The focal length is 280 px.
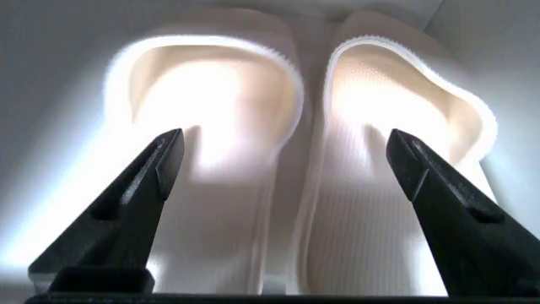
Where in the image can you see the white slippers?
(252, 110)

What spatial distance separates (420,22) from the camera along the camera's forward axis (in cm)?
25.1
